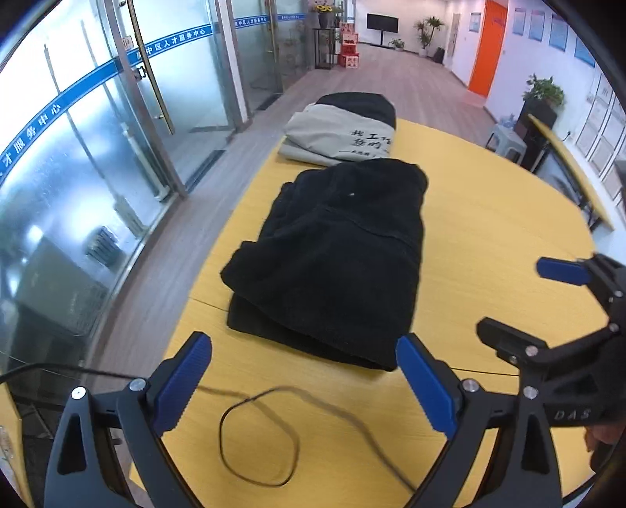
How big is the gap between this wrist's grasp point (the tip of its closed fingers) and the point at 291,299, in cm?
16.3

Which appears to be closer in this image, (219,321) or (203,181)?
(219,321)

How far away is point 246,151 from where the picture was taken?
1756mm

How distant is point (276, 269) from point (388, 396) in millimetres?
250

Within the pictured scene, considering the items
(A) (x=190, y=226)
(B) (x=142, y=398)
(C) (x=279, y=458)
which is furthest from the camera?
(A) (x=190, y=226)

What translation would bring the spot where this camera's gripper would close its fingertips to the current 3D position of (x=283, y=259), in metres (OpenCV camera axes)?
(-0.025, -0.044, 0.170)

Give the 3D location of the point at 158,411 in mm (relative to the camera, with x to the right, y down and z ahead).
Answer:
(-51, 51, 62)

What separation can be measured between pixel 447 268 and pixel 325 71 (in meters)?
3.80

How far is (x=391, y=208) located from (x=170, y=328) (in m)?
1.21

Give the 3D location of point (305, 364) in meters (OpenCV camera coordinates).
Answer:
(0.002, 0.147, 0.345)

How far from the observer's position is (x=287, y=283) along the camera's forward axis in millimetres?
294

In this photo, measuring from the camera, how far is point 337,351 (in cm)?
33.0

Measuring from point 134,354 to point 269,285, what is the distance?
1266 mm

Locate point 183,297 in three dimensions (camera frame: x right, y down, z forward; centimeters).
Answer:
(-65.7, 16.3, 119.9)

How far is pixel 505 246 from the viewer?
42.0 cm

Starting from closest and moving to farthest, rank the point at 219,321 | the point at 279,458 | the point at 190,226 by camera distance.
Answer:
1. the point at 279,458
2. the point at 219,321
3. the point at 190,226

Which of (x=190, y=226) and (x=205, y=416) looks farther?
(x=190, y=226)

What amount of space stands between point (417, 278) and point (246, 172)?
1.58 metres

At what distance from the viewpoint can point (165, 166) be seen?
4.254 feet

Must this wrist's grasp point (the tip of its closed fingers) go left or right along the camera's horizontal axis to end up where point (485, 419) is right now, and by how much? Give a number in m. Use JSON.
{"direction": "right", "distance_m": 0.059}

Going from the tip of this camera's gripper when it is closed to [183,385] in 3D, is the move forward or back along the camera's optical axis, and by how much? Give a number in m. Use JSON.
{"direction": "back", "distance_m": 0.047}

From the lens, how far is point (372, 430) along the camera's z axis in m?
0.28

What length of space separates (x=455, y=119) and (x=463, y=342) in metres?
2.94

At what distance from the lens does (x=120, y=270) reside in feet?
4.05

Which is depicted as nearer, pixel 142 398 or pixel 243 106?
pixel 142 398

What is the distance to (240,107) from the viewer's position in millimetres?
1748

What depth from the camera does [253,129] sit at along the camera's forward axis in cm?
192.9
